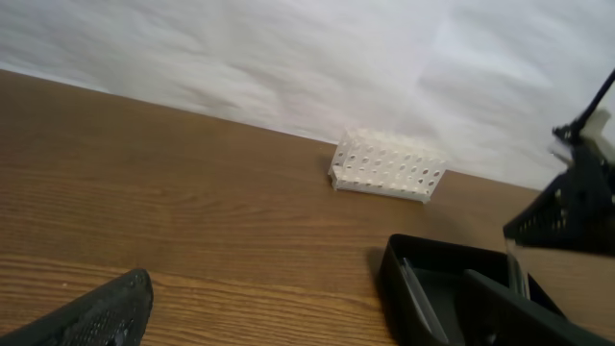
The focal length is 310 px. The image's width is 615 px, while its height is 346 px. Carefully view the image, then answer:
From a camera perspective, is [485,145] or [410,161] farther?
[485,145]

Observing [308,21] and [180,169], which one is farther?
[308,21]

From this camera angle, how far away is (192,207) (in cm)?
38.3

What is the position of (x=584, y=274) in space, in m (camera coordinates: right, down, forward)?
(0.460, 0.163, 0.500)

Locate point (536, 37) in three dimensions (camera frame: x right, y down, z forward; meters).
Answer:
(0.444, -0.257, 0.580)

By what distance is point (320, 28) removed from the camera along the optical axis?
21.51 inches

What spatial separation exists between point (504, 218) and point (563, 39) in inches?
14.09

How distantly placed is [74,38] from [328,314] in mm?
599

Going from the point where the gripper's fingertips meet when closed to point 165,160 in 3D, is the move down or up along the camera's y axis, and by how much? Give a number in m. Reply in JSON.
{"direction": "up", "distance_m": 0.056}

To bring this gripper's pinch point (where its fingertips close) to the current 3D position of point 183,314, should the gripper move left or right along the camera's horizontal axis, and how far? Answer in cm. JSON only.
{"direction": "left", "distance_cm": 10.0}

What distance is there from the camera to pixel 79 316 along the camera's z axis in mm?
70

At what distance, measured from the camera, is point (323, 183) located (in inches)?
20.36

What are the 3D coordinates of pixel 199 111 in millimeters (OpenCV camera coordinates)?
(-200, -124, 613)

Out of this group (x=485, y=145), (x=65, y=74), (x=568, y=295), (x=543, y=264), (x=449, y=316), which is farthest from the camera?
(x=485, y=145)

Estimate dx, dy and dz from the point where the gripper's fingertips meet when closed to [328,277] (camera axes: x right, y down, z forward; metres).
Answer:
(0.030, 0.079, 0.248)

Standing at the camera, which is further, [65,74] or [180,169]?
[65,74]

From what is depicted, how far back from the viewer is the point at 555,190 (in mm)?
288

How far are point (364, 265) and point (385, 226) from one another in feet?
0.337

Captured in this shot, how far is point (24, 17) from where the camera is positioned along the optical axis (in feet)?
1.661

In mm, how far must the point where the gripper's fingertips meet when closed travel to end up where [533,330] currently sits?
58

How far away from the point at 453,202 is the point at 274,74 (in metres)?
0.414

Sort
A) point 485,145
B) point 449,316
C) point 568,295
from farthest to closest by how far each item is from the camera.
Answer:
point 485,145, point 568,295, point 449,316

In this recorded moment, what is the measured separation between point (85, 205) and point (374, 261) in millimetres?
339

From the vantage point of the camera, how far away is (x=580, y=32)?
0.582 meters

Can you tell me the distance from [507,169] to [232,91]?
25.93 inches

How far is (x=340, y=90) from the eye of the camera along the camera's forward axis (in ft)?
1.998

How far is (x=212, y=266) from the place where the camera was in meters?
0.314
